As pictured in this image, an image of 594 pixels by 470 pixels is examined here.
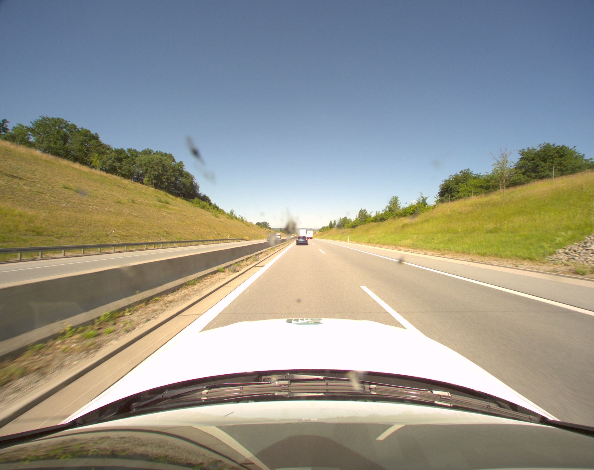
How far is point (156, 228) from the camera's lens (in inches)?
1357

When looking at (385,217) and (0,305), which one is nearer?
(0,305)

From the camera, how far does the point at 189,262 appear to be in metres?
7.15

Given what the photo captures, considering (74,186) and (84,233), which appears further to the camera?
(74,186)

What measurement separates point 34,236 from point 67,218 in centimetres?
688

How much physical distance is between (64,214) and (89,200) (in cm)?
1044

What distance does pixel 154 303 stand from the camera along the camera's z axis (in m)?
4.99

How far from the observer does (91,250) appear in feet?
61.9

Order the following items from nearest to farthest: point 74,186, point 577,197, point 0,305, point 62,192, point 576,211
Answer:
1. point 0,305
2. point 576,211
3. point 577,197
4. point 62,192
5. point 74,186

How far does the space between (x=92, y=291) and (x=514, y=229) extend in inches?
805

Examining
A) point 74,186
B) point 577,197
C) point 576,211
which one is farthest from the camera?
point 74,186

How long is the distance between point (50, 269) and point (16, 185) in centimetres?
2579

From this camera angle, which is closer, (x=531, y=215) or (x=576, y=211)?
(x=576, y=211)

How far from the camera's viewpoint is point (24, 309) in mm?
2890

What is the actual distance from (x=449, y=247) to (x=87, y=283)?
66.4 ft

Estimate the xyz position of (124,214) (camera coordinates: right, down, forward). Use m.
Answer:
(-26.18, -2.80, 32.85)

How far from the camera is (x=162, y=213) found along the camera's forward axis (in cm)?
4785

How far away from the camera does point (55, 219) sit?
69.7ft

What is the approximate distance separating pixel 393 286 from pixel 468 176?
208 feet

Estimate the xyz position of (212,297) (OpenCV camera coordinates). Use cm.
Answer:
(-224, 159, 563)

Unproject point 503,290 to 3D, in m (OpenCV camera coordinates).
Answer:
(5.39, 1.48, 5.91)

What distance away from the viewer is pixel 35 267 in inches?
415

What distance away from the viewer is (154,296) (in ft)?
16.9
